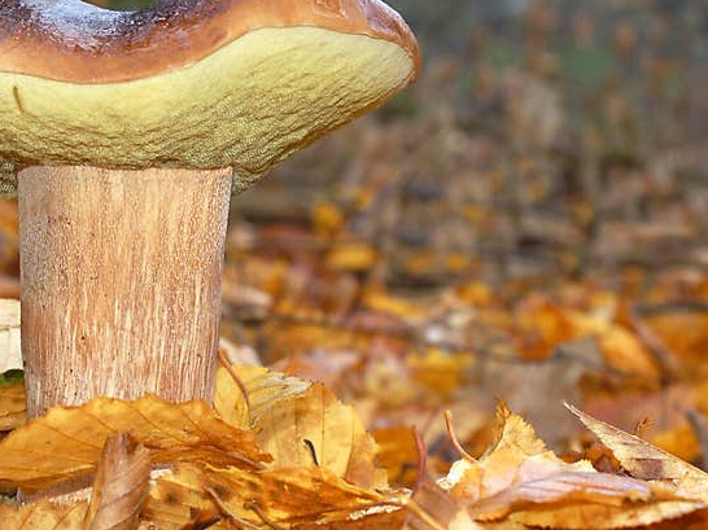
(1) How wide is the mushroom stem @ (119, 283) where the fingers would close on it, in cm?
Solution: I'd say 4.9cm.
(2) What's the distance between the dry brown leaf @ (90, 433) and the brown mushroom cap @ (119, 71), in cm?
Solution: Best guess: 8.3cm.
